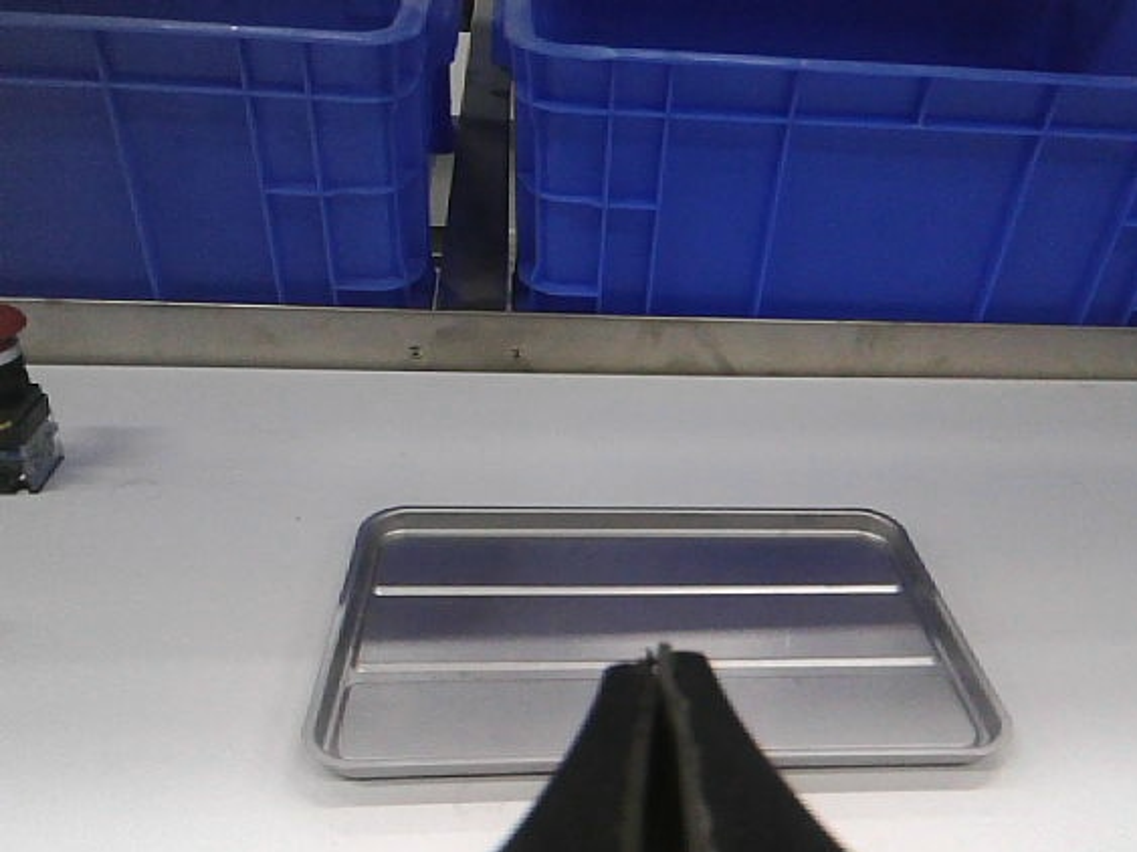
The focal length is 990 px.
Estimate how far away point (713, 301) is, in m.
0.586
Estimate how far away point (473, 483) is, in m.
0.478
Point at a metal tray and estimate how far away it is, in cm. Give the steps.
Location: (481, 620)
Endpoints: (334, 643), (964, 643)
Size in the image = 964 − 334 = 630 px
Actual size ≈ 24.1 cm
Depth = focal length × actual size ÷ size in the image = 990 × 24.1 ÷ 630 = 37.9 cm
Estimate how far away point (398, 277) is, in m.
0.560
